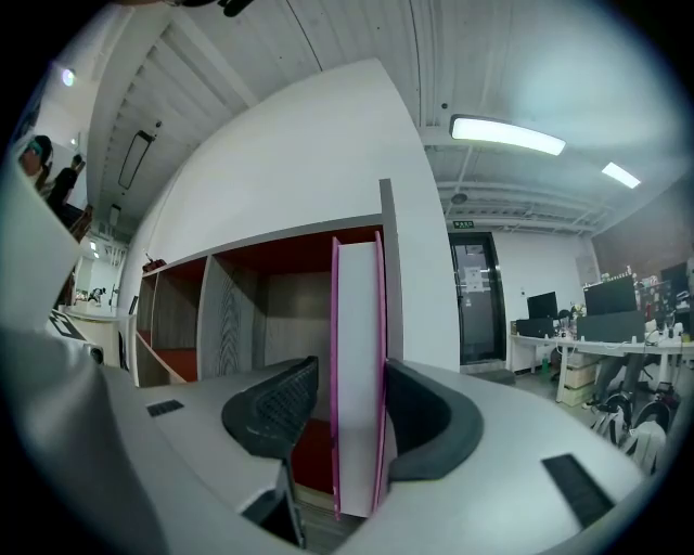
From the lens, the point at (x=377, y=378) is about 89 mm away.
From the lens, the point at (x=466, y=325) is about 2411 mm away.
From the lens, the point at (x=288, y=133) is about 457 mm away.
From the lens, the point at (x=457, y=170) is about 1546 mm away.
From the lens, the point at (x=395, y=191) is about 288 mm away.
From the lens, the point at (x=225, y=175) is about 524 mm away.
